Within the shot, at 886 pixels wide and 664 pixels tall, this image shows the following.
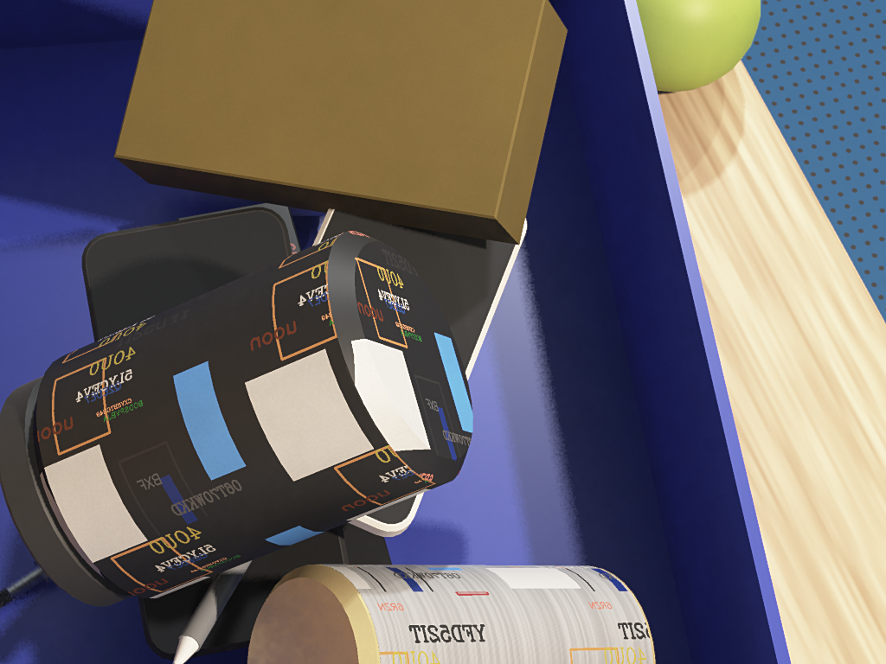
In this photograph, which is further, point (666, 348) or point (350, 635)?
point (666, 348)

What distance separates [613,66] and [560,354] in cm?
11.5

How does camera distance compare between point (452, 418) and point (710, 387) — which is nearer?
point (452, 418)

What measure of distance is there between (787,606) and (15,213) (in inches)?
13.53

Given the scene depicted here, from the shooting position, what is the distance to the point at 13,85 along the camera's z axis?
1.115m

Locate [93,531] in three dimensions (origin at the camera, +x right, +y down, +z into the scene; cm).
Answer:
(-10.9, 6.2, 84.1)

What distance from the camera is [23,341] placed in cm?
104.6

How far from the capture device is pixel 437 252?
0.967 m

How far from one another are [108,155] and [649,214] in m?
0.238

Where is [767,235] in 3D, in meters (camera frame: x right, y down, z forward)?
(0.132, -0.039, 1.100)

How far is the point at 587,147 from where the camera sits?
1.103 meters

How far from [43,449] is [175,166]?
14.8cm

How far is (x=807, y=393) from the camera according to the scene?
3.475 ft

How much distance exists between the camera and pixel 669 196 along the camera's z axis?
95.9cm

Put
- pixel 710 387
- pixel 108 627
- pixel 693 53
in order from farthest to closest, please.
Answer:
pixel 693 53
pixel 108 627
pixel 710 387

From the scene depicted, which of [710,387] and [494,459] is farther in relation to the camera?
[494,459]

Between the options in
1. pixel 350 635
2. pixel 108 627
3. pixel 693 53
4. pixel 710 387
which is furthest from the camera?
pixel 693 53

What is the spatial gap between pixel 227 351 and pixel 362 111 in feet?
0.486

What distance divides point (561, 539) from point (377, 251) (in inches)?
8.20

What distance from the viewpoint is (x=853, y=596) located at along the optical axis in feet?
3.315

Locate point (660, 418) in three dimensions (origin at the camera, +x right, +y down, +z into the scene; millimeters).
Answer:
(81, 33, 1006)

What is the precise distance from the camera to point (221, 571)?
0.866 meters

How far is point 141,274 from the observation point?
0.952 m
